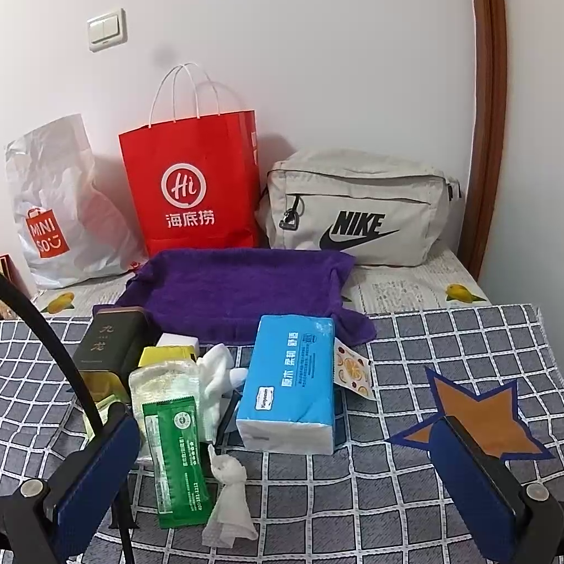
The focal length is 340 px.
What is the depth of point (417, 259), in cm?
60.0
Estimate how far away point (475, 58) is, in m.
0.490
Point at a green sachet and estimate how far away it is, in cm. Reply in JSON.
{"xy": [175, 464], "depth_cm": 29.0}
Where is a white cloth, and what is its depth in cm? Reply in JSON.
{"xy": [218, 374], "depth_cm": 34.1}
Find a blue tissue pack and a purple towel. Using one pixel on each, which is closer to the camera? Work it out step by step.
Blue tissue pack: at (291, 379), depth ≈ 32.6 cm
Purple towel: at (245, 286), depth ≈ 56.1 cm
Depths: 32.6 < 56.1
Closer: blue tissue pack
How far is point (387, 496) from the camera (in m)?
0.267
